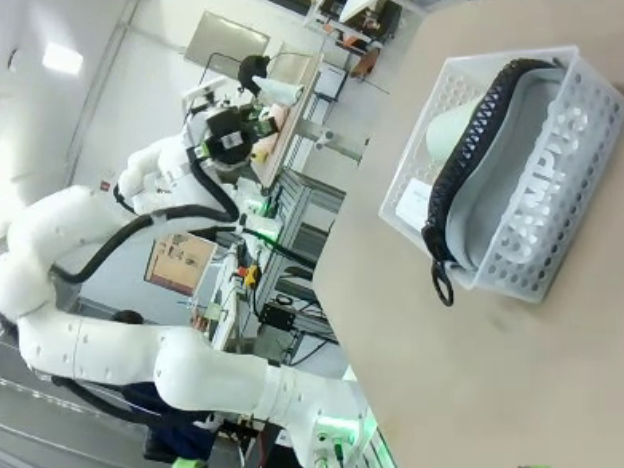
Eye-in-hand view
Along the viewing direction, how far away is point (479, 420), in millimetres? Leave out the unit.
465
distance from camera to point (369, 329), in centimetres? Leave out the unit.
77.8
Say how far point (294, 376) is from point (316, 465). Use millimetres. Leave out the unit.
167
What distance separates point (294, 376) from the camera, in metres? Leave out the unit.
0.999
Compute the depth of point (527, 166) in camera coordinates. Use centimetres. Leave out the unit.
41.5
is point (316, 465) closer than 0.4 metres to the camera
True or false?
False.
